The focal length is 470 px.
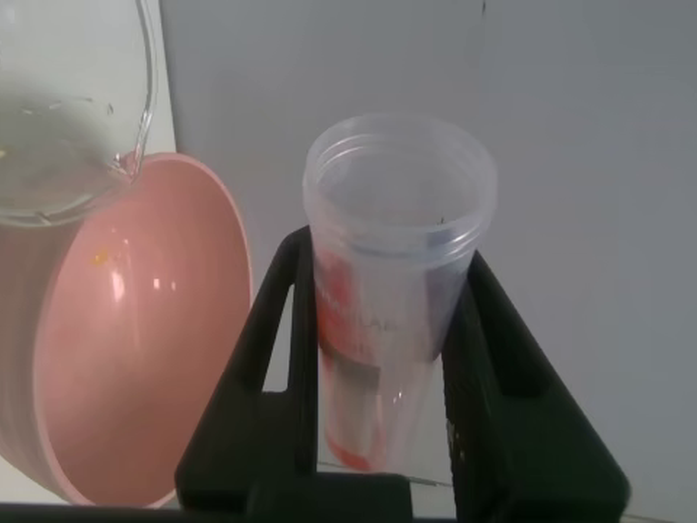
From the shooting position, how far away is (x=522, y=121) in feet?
0.880

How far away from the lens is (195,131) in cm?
31.2

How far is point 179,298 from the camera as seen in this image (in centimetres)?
26.7

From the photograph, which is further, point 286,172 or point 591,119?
point 286,172

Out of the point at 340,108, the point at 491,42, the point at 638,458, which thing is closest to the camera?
the point at 491,42

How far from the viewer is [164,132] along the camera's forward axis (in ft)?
1.000

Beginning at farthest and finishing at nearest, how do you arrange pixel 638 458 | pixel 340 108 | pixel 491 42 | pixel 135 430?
pixel 638 458
pixel 340 108
pixel 491 42
pixel 135 430

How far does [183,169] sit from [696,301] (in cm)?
29.4

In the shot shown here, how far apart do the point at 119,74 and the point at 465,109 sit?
0.197 metres

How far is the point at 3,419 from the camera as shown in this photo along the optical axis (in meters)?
0.147

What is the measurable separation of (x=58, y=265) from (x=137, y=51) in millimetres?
186

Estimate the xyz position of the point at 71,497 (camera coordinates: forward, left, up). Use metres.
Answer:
(0.151, 0.092, -0.078)

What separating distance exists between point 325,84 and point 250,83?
49 mm

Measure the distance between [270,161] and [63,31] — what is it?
13.0cm

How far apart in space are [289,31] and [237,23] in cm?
3.4

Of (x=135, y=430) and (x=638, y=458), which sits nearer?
(x=135, y=430)

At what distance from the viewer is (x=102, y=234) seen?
0.229 m

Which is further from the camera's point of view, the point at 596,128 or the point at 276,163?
the point at 276,163

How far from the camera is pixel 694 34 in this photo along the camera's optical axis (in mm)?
238

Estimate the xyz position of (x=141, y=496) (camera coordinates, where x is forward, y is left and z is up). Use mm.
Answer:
(195, 88, -99)

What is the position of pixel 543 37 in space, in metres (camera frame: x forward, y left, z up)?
(0.252, -0.103, 0.119)

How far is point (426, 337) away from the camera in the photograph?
0.107 meters

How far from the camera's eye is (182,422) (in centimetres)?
24.5
